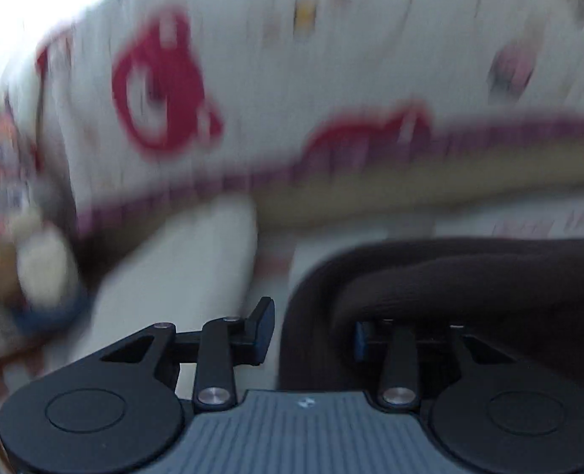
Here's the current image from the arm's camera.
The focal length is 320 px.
Measured from the camera, the closer of the point at <373, 31> and the point at <264, 172> is the point at <373, 31>.
In camera coordinates, the point at <306, 190> has a depth of 49.0 cm.
From the camera's viewpoint, the closer of the point at <269, 190> and the point at <125, 219> is the point at <269, 190>.
The distance from the point at <214, 341> to the point at <363, 177> is 40.2 cm.
Weighing the point at <363, 177> against the point at <214, 341> for camera distance, the nearer is the point at <214, 341>.
